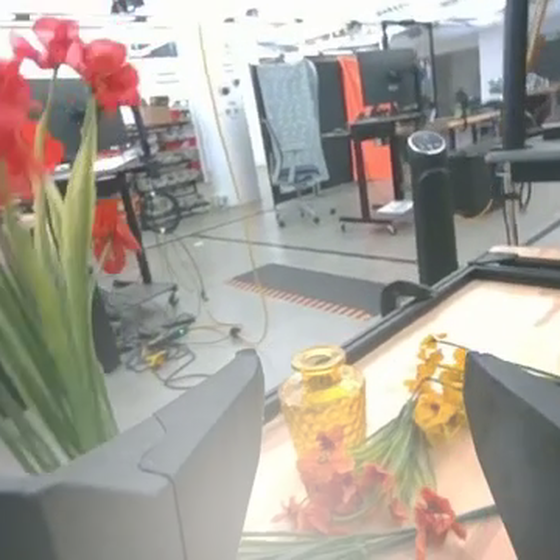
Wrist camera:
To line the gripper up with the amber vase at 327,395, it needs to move 5 mm to the left.
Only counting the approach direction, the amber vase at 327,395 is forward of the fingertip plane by 249 mm.
